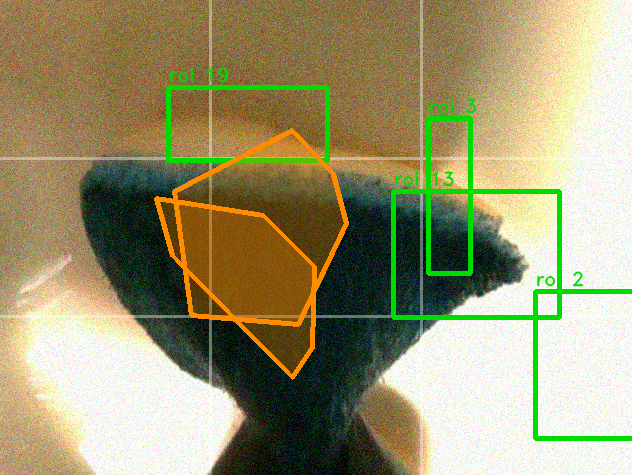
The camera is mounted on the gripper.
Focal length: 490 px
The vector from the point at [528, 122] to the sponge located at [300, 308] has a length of 5.9 centimeters.
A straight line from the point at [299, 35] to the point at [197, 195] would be 3.5 centimeters long.
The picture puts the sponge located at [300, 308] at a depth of 7.1 centimeters.
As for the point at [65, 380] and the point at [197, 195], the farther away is the point at [65, 380].
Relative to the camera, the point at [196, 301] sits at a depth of 7.3 centimeters.
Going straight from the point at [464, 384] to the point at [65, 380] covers 8.9 centimeters.
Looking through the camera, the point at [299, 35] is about 8.5 centimeters away.
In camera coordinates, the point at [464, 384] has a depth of 11.5 centimeters.
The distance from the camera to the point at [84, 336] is 9.9 centimeters.
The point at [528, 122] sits 9.6 centimeters from the camera.
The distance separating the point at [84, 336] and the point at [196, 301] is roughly 4.0 centimeters.
